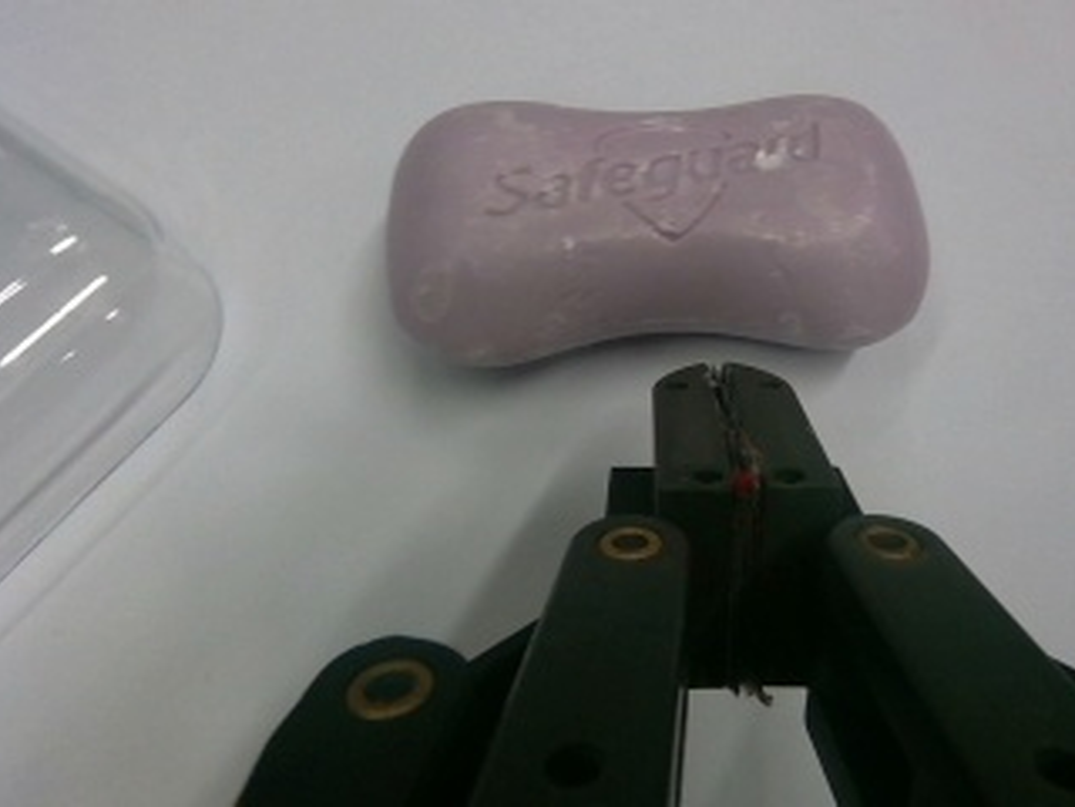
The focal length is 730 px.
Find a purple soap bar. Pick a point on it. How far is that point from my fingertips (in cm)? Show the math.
Where the fingertips would meet: at (714, 445), depth: about 11.2 cm
Purple soap bar: at (592, 226), depth: about 11.4 cm
Forward = object depth - fingertip depth = 11.4 - 11.2 = 0.2 cm
Right of the fingertips: about -1.9 cm
Down from the fingertips: about -3.4 cm
Total distance = sqrt(forward^2 + right^2 + down^2) = sqrt(0.2^2 + (-1.9)^2 + (-3.4)^2) = 3.9 cm
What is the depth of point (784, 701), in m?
0.117
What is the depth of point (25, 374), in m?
0.133
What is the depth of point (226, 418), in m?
0.132
